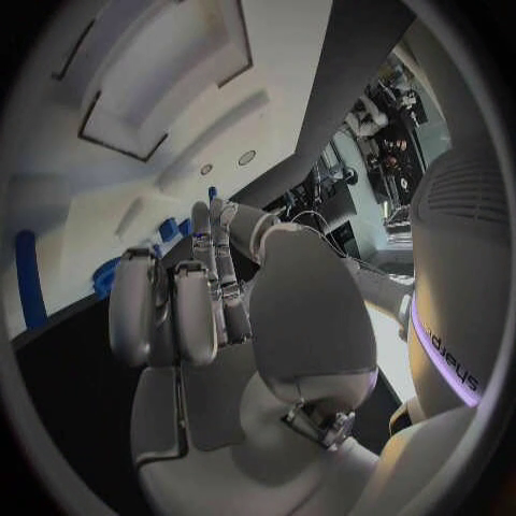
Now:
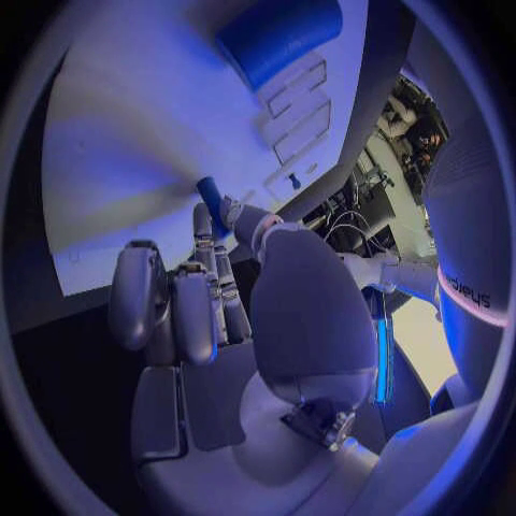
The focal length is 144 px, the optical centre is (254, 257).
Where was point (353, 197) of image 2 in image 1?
[314, 191]
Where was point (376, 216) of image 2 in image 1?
[337, 211]
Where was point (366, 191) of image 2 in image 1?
[328, 186]
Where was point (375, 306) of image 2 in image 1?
hidden
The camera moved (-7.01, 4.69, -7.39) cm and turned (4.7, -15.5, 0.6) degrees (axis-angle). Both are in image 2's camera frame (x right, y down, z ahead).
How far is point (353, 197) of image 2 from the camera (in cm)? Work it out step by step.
Same point in image 1: (314, 191)
Lens distortion: too large to triangulate
Depth by eye ≈ 62.0 cm
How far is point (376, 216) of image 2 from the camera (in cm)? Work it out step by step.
Same point in image 1: (337, 211)
Lens distortion: too large to triangulate
Depth by eye ≈ 112.6 cm
